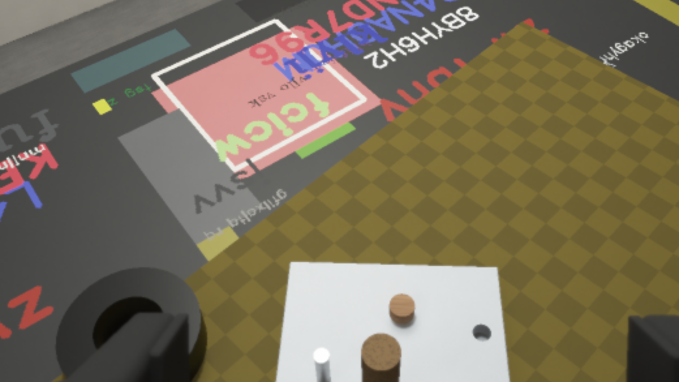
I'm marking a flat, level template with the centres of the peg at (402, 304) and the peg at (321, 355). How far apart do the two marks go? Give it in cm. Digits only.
5
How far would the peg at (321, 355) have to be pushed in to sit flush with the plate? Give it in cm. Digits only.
2
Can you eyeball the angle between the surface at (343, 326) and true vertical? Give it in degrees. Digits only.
90
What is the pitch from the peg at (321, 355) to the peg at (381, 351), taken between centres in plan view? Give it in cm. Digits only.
3
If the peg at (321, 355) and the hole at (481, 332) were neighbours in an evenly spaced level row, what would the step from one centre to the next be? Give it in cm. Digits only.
8
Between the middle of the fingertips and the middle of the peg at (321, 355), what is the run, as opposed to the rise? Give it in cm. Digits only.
8
